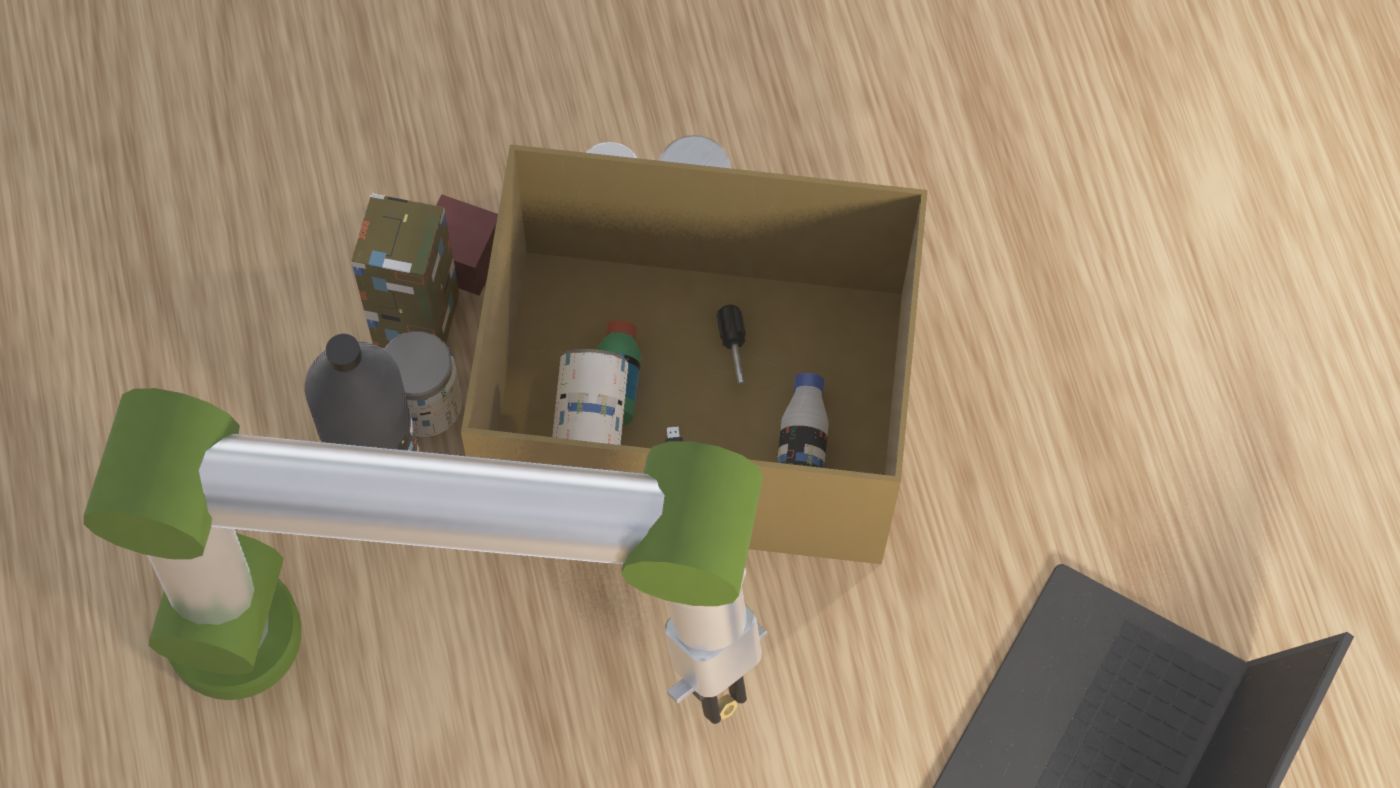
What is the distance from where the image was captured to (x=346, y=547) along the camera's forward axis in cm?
242.7

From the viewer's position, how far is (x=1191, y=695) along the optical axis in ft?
7.755

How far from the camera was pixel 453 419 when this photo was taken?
8.094 ft

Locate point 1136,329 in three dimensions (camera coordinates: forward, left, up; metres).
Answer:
(2.531, -0.447, 0.066)

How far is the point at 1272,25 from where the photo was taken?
8.785 feet

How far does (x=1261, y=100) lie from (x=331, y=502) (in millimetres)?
1182

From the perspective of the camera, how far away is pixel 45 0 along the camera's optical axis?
2673 mm

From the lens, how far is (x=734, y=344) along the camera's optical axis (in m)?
2.498

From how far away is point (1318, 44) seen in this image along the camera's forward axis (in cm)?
266.9

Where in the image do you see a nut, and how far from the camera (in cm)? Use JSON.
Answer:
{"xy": [726, 706], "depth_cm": 226.9}

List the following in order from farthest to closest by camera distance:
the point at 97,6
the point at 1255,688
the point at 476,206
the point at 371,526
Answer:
the point at 97,6, the point at 476,206, the point at 1255,688, the point at 371,526

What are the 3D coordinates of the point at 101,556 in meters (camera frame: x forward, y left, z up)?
(2.420, 0.586, -0.159)

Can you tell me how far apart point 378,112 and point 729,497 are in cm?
79.5

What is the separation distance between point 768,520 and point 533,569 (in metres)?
0.244

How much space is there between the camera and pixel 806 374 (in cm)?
246.2

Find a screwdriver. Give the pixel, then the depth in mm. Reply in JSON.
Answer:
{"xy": [732, 334], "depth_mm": 2493}

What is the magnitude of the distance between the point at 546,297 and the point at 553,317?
0.078ft

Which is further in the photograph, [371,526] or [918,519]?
[918,519]
